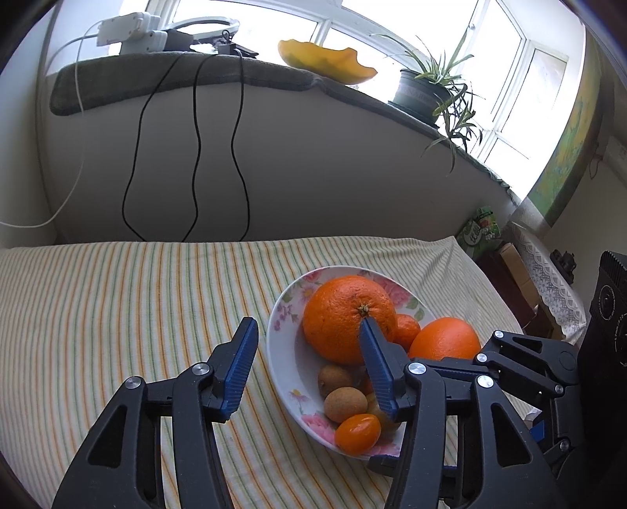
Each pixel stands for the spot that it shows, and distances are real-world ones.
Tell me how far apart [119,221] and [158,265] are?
0.743ft

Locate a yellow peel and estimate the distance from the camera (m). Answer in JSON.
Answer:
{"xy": [325, 60], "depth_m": 0.282}

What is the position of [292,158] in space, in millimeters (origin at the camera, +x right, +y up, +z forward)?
(-28, 172, 384)

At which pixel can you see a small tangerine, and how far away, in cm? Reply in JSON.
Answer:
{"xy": [405, 331], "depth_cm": 19.0}

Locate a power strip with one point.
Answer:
[129,31]

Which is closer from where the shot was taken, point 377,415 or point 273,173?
point 377,415

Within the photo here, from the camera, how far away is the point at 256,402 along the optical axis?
0.150 metres

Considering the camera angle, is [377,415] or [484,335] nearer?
[377,415]

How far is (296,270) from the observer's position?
25.8cm

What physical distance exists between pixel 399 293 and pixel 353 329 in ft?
0.356

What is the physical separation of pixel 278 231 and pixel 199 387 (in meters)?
0.450

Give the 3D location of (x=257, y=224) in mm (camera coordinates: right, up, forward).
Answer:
(-103, 72, 472)

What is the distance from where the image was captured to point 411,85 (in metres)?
0.409

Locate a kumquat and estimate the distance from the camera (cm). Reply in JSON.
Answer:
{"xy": [359, 433], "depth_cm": 10.7}

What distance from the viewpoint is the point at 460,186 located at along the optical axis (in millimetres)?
593

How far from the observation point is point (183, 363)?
15.1cm

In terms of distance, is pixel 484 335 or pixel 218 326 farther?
pixel 484 335

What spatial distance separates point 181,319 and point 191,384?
0.411 ft

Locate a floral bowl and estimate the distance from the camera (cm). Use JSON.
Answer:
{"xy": [286, 352], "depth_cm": 16.2}

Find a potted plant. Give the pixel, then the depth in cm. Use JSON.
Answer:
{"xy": [423, 94], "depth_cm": 39.7}

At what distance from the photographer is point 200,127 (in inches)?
10.87

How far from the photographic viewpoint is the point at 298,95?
303mm

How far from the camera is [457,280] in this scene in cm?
35.8
